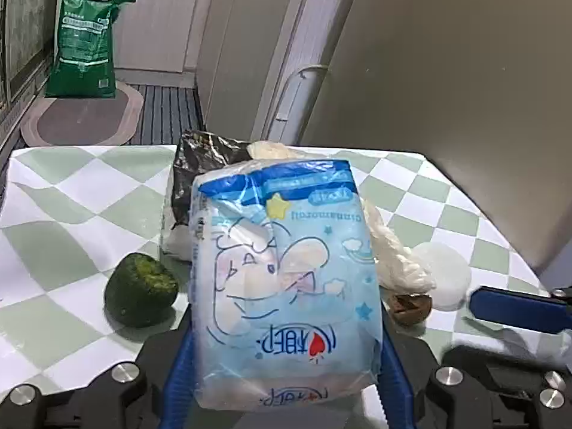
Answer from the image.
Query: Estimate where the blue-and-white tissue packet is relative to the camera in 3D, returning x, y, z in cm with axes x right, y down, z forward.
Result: (-0.1, 2.1, 9.9)
